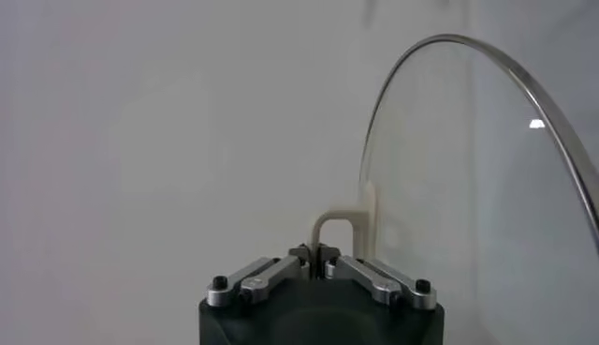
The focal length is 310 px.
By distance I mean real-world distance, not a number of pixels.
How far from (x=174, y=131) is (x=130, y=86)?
12.2cm

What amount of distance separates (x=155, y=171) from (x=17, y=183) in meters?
0.257

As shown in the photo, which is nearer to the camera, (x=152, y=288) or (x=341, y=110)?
(x=341, y=110)

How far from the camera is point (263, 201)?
562mm

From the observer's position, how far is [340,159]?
21.05 inches

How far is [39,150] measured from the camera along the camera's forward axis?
57.2cm

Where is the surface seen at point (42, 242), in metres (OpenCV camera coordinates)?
(-0.511, 0.135, 0.602)

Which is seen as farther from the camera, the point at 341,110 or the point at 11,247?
the point at 11,247

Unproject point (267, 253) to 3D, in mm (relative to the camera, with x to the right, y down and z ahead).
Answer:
(-62, 146, 568)

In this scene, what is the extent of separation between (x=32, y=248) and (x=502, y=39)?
2.969 feet

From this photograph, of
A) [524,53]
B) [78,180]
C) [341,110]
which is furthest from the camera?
[78,180]

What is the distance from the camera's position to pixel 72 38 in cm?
54.5

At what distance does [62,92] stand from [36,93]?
0.148 ft

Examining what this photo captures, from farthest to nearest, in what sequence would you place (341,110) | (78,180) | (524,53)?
(78,180), (341,110), (524,53)

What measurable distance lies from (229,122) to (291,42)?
0.582 ft

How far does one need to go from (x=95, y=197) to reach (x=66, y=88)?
0.206 meters

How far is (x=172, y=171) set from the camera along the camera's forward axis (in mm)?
585

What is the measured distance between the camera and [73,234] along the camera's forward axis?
23.55 inches

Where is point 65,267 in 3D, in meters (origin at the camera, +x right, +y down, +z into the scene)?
(-0.471, 0.187, 0.610)

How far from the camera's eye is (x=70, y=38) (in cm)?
54.5

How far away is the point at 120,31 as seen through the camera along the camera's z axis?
56.5 centimetres

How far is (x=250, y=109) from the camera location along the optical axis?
0.554 m

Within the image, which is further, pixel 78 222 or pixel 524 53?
pixel 78 222
